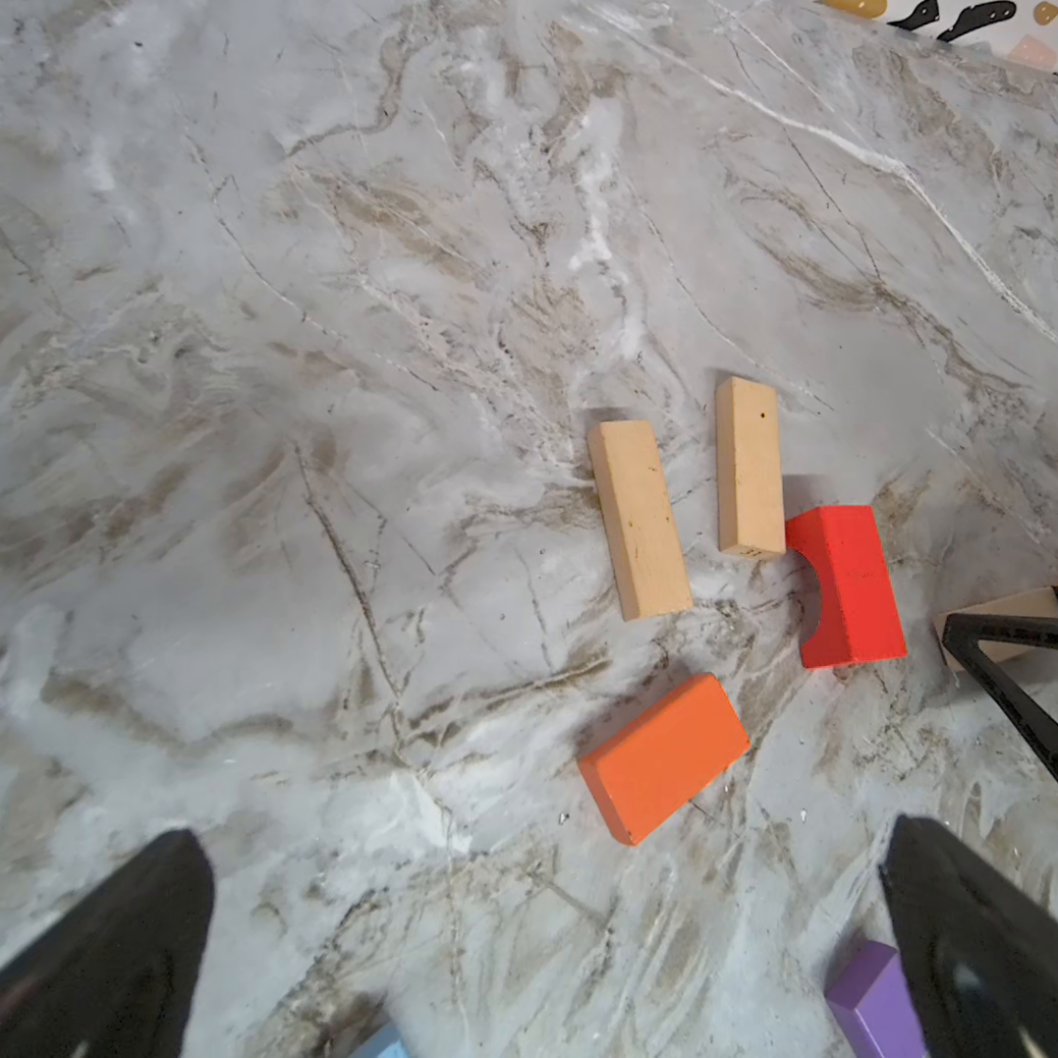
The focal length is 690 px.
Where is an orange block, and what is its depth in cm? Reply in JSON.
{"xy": [682, 741], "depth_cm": 25.3}
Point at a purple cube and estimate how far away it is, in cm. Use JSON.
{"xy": [866, 996], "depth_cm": 24.8}
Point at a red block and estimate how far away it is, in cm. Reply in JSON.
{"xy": [832, 534], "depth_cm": 28.9}
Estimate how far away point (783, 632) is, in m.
0.302
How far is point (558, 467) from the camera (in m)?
0.287
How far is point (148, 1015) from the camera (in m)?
0.083
